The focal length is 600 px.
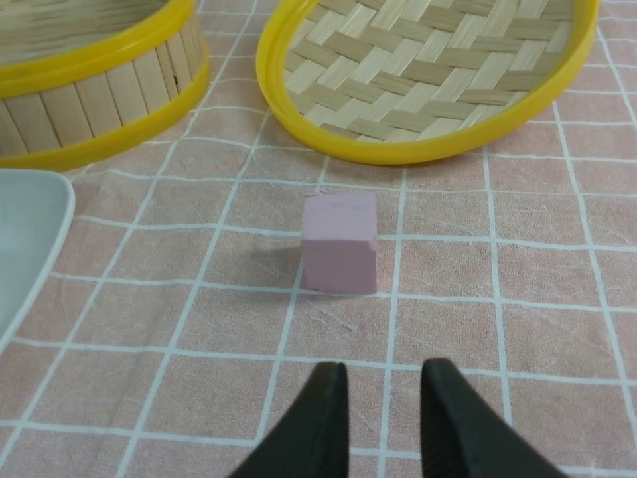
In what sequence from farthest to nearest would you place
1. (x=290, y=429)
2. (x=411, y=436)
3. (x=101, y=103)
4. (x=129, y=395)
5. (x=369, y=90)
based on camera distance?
(x=369, y=90), (x=101, y=103), (x=129, y=395), (x=411, y=436), (x=290, y=429)

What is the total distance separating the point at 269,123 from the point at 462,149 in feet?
0.436

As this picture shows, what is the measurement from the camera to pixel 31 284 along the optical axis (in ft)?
0.977

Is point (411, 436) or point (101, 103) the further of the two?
point (101, 103)

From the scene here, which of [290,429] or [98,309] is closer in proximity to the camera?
[290,429]

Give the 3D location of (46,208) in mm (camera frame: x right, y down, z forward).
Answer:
(-141, -16, 325)

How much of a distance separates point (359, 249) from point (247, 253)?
73mm

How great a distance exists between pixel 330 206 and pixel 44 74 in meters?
0.182

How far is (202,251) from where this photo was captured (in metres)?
0.317

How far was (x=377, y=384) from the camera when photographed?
25.0 centimetres

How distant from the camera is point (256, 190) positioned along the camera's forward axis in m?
0.351

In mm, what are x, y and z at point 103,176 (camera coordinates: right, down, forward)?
(-127, -37, 370)

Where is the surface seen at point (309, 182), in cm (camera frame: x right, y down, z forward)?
(-0.5, -3.3, 35.2)

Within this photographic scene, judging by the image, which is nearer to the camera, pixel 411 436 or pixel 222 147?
pixel 411 436

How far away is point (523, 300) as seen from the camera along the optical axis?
0.276 metres

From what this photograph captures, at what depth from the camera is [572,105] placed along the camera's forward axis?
1.293 ft

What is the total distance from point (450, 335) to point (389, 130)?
0.152 metres

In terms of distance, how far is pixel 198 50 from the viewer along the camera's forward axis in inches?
16.72

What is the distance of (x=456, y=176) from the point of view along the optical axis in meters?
0.347

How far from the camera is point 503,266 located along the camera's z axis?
0.962ft

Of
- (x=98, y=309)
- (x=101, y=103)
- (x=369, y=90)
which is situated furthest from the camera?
(x=369, y=90)

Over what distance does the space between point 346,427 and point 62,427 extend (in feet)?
0.613

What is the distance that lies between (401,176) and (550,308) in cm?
12.0
